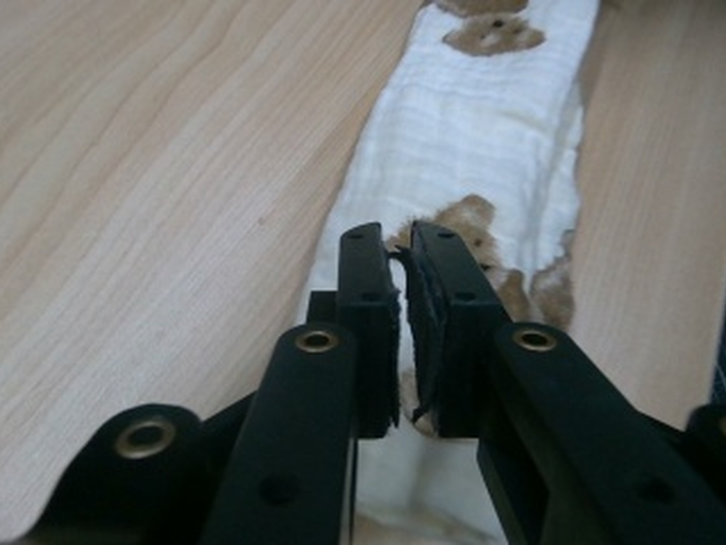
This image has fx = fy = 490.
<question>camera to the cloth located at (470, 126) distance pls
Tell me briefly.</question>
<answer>From the lens, the cloth located at (470, 126) is about 0.173 m away.</answer>
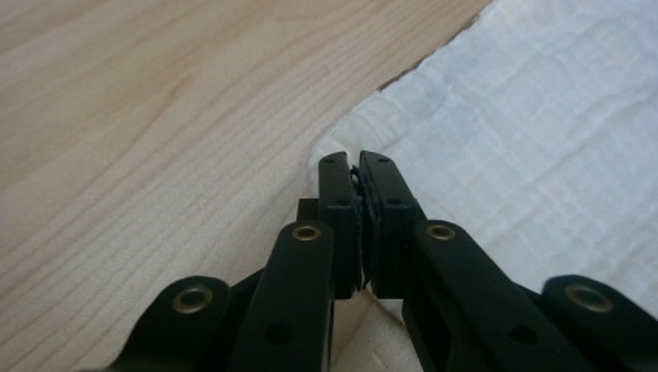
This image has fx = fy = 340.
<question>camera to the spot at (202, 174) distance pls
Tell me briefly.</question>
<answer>From the lens, the spot at (202, 174) is about 0.119 m away.</answer>
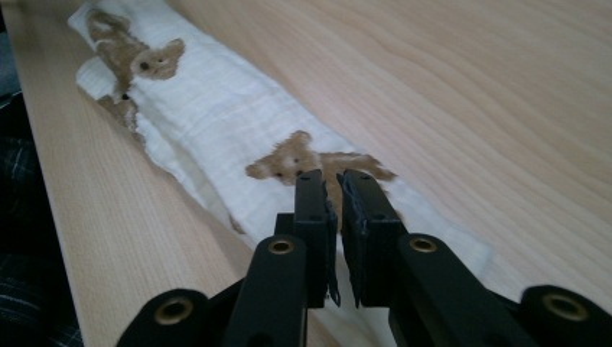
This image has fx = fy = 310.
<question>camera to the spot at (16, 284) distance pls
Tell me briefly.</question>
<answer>From the lens, the spot at (16, 284) is about 0.210 m away.</answer>
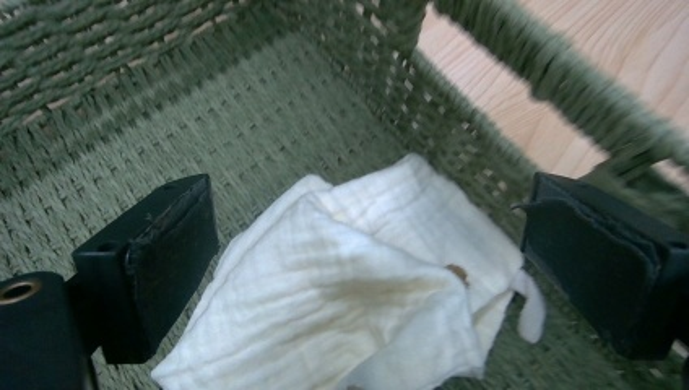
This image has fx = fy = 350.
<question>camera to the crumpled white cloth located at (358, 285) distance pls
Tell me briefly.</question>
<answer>From the lens, the crumpled white cloth located at (358, 285) is about 0.152 m away.</answer>
